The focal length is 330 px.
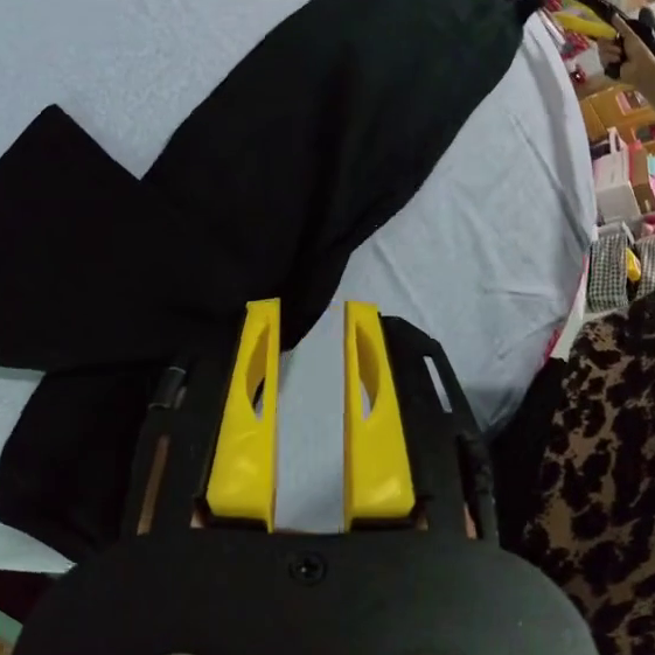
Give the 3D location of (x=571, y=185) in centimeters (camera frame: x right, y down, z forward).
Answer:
(44.8, -25.0, 46.9)

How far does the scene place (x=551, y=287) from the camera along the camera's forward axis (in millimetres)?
409

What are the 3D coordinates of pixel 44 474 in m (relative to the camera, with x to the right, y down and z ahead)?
(-0.196, 0.107, 0.164)

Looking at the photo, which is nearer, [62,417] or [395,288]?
[62,417]

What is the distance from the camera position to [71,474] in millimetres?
173

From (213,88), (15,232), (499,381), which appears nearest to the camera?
(15,232)

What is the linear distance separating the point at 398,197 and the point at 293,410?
209 mm

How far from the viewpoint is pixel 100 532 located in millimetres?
177

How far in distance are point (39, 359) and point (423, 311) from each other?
313mm

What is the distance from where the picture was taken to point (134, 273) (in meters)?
0.196

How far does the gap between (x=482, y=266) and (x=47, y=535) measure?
0.475 meters

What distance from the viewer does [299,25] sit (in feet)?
0.800

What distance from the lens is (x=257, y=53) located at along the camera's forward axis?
0.228m

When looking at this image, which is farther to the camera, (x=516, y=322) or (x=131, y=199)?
(x=516, y=322)

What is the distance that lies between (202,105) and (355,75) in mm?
156

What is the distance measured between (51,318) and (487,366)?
0.400 metres

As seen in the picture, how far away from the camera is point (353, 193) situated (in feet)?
0.868

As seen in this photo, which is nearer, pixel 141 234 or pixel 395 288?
pixel 141 234

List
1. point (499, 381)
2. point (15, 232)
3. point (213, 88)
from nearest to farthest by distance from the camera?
point (15, 232)
point (213, 88)
point (499, 381)

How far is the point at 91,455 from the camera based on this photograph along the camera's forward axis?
0.181m

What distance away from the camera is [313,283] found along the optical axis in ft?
0.810

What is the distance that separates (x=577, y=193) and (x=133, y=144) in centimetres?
68.3

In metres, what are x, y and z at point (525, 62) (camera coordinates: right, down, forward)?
(0.403, -0.511, 0.448)
